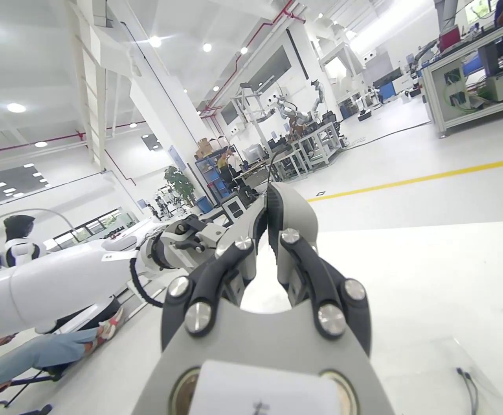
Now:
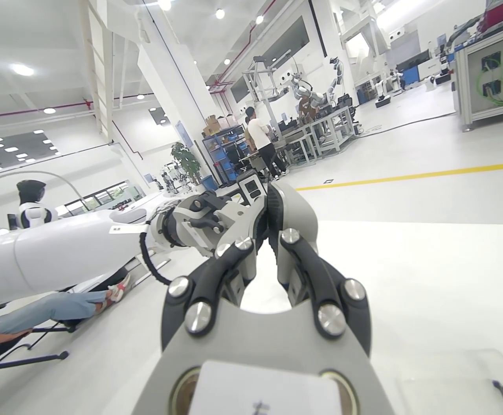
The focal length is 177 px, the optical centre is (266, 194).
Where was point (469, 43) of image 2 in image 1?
[432, 61]
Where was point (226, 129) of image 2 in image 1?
[218, 150]
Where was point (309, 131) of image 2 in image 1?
[298, 147]
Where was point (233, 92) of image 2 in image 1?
[223, 115]
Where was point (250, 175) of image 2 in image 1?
[232, 197]
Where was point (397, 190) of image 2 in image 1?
[385, 197]
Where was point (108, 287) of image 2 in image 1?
[99, 323]
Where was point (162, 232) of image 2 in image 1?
[151, 256]
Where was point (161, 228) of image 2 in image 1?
[150, 253]
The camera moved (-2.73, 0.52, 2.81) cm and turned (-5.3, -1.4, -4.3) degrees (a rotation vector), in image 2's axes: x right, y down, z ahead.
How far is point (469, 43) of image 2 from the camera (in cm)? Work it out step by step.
Match in image 1: (432, 61)
Lens distortion: too large to triangulate
Depth by eye ≈ 190.5 cm
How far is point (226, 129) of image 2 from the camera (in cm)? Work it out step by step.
Match in image 1: (218, 150)
Lens distortion: small
Without the rotation = (218, 150) rotated by (5.3, 1.4, 4.3) degrees = (225, 129)
Shift in x = 225 − 226 = -1 px, too small to triangulate
Depth by eye ≈ 492.4 cm
